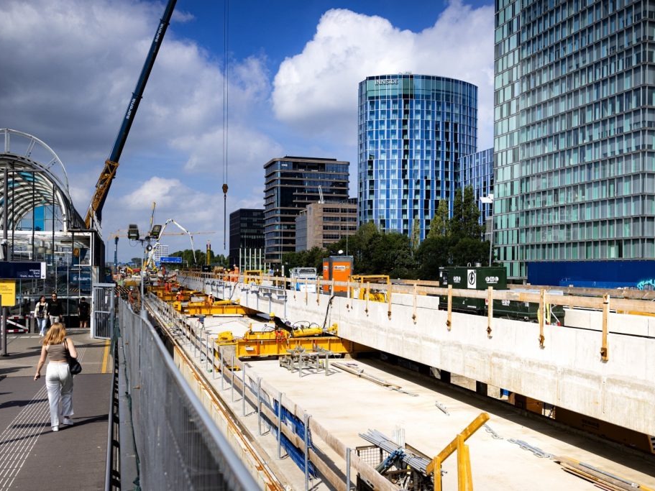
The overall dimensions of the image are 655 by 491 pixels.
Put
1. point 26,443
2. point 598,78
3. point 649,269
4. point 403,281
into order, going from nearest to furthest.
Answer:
point 26,443 → point 403,281 → point 649,269 → point 598,78

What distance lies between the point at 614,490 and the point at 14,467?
9.72 metres

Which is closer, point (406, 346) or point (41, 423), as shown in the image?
point (41, 423)

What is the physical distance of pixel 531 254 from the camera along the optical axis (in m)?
73.9

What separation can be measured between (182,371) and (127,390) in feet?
39.9

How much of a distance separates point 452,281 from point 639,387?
13.2 meters

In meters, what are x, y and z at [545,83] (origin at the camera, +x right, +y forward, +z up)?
(27.79, 73.31, 20.72)

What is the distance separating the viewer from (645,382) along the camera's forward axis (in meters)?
10.2

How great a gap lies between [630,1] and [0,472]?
7236cm

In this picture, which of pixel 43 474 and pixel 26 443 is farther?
pixel 26 443

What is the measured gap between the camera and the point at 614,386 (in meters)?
10.7

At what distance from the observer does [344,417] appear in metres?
15.5

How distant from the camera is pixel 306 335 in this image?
24670 mm

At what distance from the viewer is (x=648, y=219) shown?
60878 millimetres

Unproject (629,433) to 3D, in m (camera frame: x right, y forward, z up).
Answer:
(7.22, 13.74, -4.50)

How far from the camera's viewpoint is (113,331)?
2041 cm

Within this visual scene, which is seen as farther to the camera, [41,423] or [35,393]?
[35,393]

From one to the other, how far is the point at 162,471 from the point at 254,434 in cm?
1169

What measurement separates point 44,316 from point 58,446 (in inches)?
764

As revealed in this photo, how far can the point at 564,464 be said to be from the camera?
1173cm

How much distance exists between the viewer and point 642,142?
61.0 metres

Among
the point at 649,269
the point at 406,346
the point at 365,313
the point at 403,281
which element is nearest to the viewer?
the point at 406,346

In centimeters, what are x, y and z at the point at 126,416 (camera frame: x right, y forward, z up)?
(-282, 804, -240)
